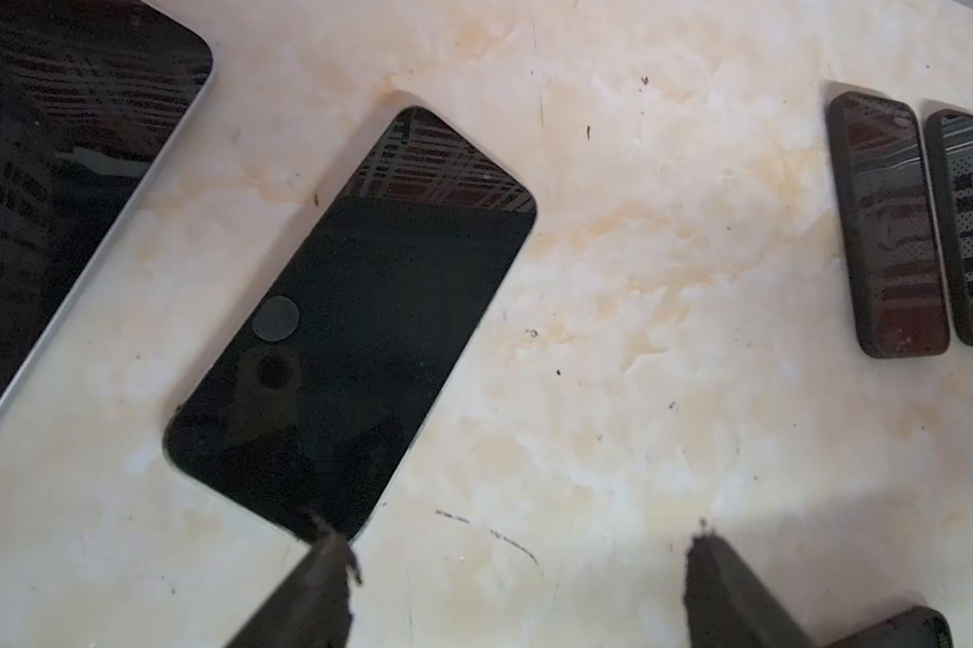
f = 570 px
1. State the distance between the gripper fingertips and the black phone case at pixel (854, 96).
13.9 in
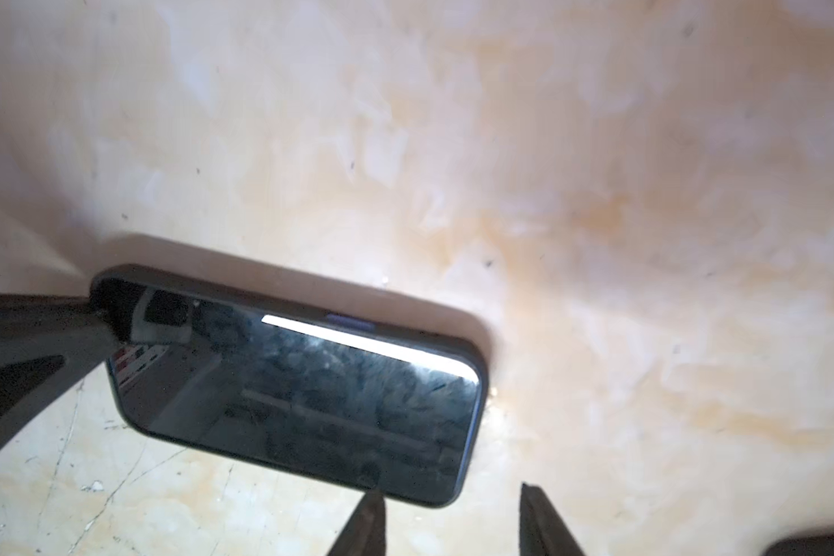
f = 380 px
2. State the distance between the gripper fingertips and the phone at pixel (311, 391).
3.2 in
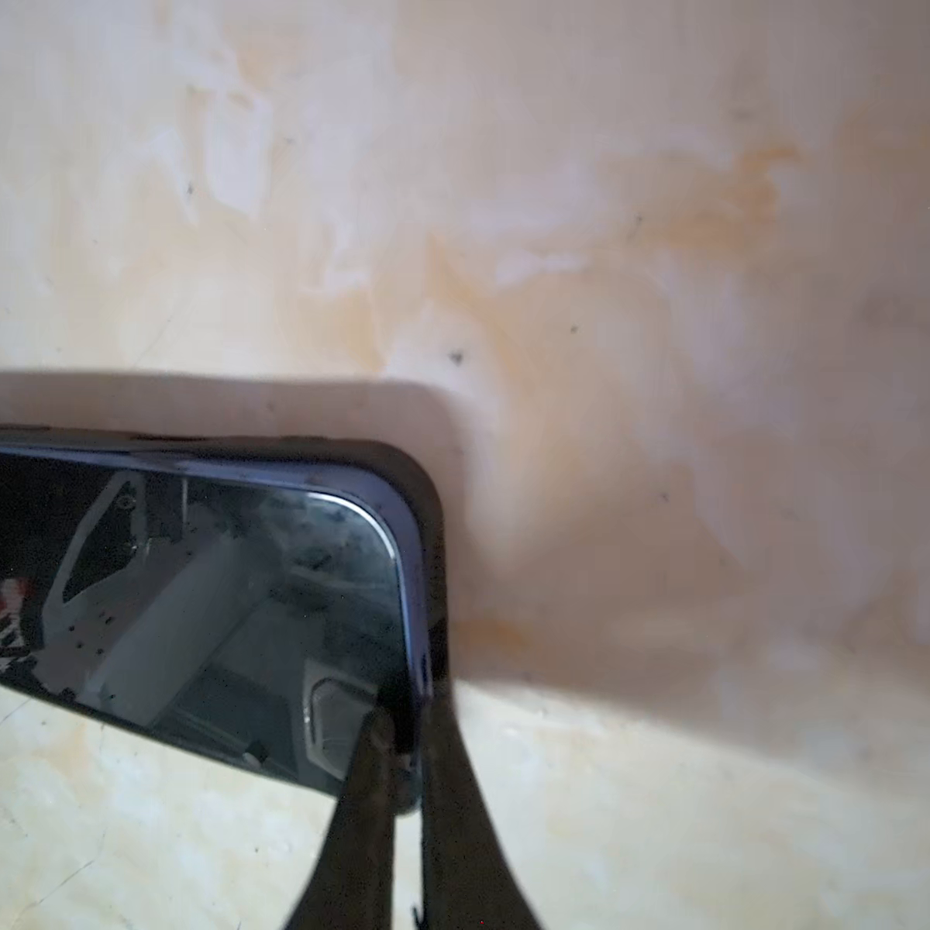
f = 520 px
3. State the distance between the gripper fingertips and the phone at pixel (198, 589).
1.9 in
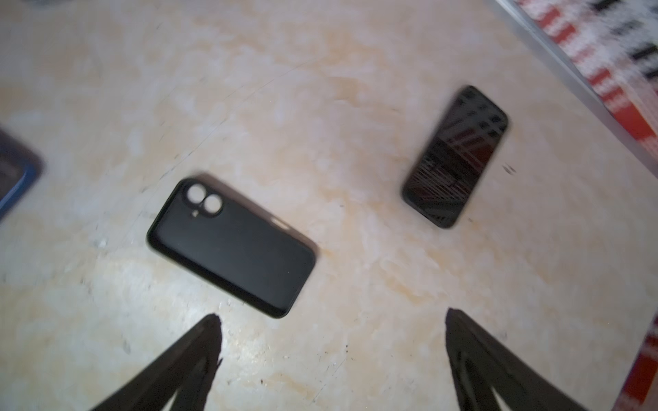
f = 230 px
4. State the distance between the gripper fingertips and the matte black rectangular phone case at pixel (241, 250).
6.5 in
